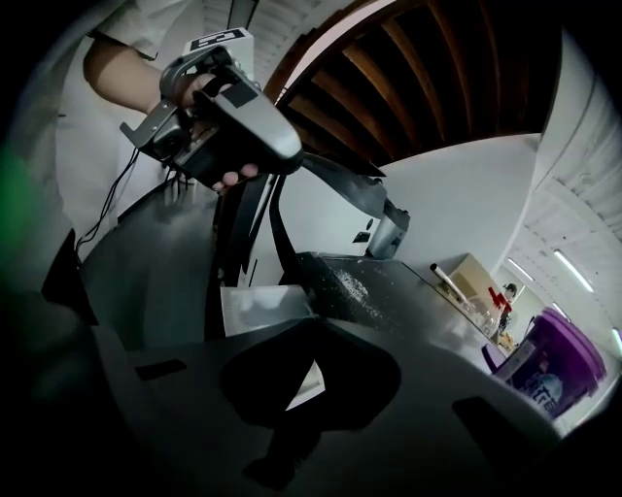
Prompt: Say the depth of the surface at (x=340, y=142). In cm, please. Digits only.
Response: 127.5

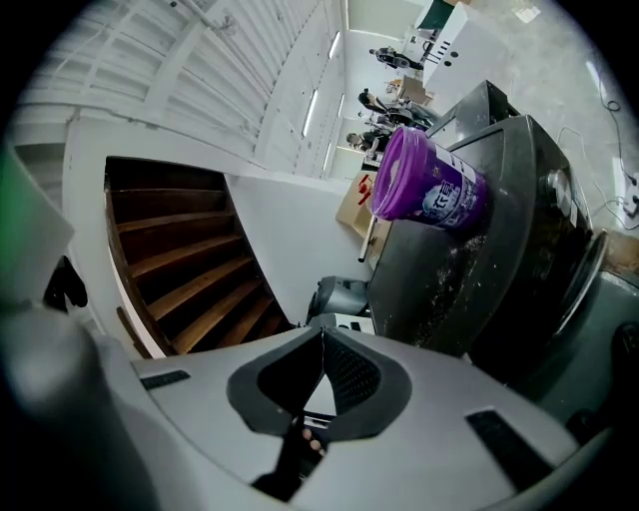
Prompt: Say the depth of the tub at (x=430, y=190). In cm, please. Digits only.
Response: 17.3

